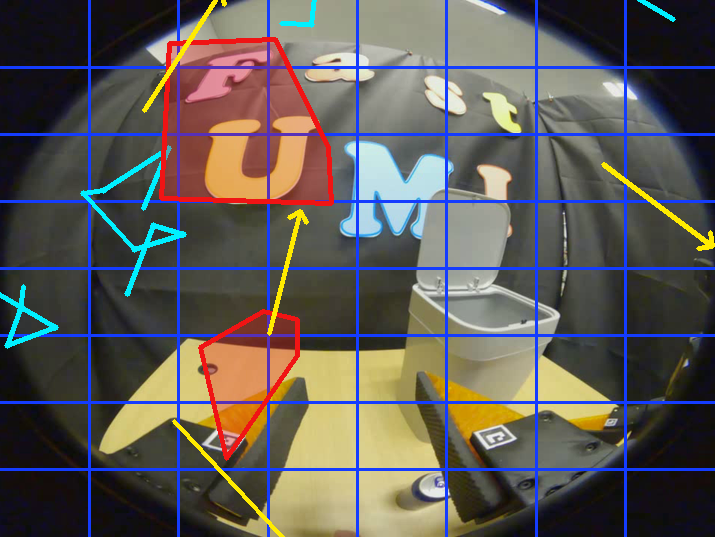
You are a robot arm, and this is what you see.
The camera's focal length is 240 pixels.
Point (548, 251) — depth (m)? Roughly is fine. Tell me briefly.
About 0.77 metres.

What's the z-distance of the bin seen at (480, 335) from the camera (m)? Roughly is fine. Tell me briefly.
Somewhere near 0.26 metres.

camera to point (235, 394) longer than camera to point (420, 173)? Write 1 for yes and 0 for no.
0

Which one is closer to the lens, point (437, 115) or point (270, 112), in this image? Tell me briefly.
point (270, 112)

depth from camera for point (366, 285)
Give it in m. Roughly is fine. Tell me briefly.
About 0.69 metres.

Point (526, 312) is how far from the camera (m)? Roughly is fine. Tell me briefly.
0.35 metres.

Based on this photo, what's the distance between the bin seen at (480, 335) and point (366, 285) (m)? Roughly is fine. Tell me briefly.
Estimated: 0.45 metres.

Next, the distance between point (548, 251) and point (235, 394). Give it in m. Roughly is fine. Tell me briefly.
That's roughly 1.21 metres.

